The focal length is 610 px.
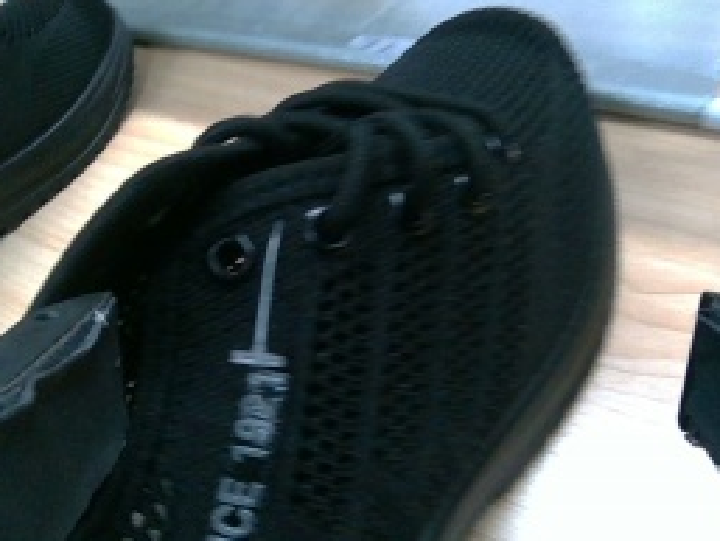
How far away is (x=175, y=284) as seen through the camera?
0.14 m

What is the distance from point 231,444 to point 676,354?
127 mm

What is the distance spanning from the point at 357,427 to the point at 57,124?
0.23 metres

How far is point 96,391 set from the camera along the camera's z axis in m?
0.08

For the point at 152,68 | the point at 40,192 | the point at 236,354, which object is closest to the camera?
the point at 236,354

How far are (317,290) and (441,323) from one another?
1.25 inches

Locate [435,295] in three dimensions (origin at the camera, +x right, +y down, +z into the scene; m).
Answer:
(0.019, 0.006, 0.150)

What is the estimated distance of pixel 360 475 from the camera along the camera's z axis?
0.458ft

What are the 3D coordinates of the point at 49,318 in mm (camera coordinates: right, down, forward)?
(-43, 7, 83)

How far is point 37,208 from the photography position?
29.4 centimetres

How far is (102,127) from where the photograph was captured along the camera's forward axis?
0.31 m

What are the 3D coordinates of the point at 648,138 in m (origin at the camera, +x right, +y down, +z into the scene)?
(0.107, -0.049, 0.228)

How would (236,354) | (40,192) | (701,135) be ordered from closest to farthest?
(236,354)
(701,135)
(40,192)

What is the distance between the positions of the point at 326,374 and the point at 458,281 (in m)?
0.04

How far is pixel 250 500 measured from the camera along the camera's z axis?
13.5 centimetres

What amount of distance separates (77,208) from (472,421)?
22.3 cm

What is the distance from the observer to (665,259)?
0.640 ft

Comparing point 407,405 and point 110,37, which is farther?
point 110,37

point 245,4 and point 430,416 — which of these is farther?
point 245,4

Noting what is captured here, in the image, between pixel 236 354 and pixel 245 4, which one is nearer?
pixel 236 354

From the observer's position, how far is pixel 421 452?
144 millimetres

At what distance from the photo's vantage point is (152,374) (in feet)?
0.44
